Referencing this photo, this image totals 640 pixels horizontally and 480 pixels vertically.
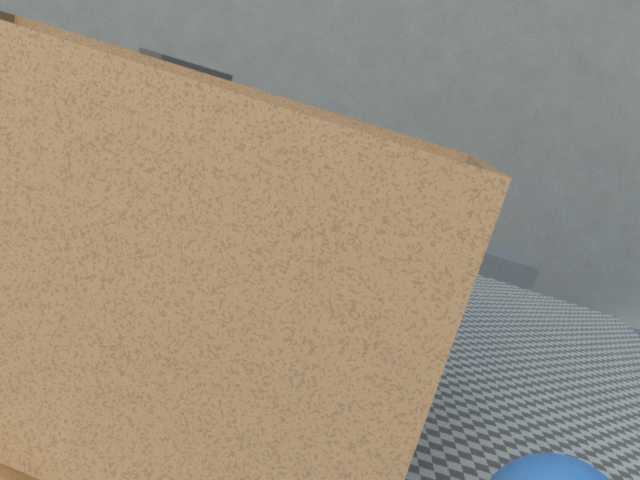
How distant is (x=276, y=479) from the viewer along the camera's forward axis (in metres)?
0.259

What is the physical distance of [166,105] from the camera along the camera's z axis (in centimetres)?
24.7

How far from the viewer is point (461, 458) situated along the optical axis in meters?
0.415

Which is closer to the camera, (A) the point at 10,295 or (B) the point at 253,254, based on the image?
(B) the point at 253,254

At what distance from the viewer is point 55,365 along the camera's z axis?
0.885 ft

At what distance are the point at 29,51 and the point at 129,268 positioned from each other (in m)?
0.088

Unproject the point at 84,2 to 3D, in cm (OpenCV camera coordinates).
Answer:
(-120.4, -121.4, 353.1)

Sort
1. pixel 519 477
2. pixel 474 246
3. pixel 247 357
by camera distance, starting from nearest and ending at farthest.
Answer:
pixel 474 246 → pixel 247 357 → pixel 519 477

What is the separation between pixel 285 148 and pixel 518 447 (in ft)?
1.015

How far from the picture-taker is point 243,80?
3856 mm

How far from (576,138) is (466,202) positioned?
4667mm

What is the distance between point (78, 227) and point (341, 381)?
114mm

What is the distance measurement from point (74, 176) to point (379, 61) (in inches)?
155.30

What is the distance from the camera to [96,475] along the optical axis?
10.76 inches

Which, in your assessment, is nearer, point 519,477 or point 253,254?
point 253,254

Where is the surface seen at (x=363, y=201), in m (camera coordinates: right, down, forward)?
(0.015, -0.013, 0.238)

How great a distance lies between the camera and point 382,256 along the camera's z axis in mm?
239

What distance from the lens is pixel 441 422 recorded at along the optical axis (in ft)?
1.505

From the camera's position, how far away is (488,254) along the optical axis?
73.46 inches

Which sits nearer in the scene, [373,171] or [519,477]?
[373,171]

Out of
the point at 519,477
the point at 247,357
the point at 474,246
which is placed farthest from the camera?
the point at 519,477

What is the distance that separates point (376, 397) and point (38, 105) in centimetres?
16.4

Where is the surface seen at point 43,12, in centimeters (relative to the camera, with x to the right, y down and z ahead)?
(-139.8, -115.0, 349.2)
